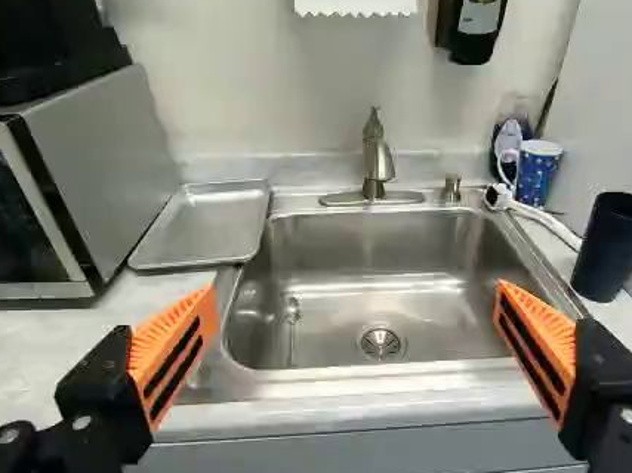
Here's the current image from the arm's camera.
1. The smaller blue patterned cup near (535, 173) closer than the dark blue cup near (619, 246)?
No
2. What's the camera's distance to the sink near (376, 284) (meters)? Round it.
0.89 meters
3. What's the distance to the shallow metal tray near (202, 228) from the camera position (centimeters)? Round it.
80 centimeters
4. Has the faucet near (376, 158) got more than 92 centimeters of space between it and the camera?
No
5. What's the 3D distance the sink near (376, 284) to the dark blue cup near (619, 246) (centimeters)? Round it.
52 centimeters
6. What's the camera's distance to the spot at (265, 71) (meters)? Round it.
0.79 meters
